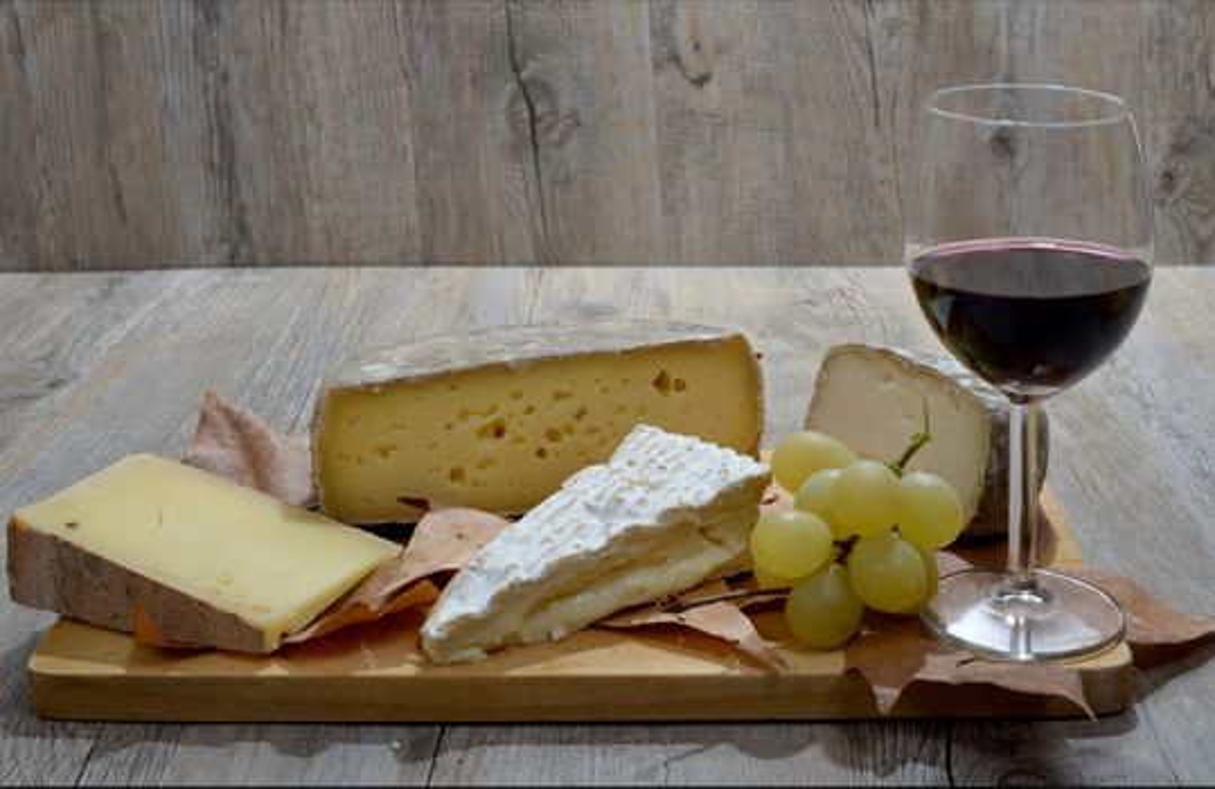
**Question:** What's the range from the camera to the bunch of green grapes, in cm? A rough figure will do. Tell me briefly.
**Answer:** Looks like 99 centimetres.

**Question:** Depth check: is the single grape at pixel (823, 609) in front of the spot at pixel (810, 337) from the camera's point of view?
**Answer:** yep

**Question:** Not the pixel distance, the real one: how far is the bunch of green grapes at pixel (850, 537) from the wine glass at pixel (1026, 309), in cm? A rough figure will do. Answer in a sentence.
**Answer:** The distance is about 11 centimetres.

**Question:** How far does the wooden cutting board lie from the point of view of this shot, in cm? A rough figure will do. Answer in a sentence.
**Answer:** Its depth is about 96 centimetres.

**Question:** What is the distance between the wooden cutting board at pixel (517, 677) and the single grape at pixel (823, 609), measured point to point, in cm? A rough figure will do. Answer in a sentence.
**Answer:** The distance is about 10 centimetres.

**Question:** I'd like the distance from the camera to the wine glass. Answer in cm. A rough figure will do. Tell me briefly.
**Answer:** 93 centimetres or so.

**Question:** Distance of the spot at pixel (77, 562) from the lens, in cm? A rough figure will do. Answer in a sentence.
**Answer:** I'd say 100 centimetres.

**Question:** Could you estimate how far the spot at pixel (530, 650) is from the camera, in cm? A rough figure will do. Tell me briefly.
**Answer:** Depth: 97 centimetres.

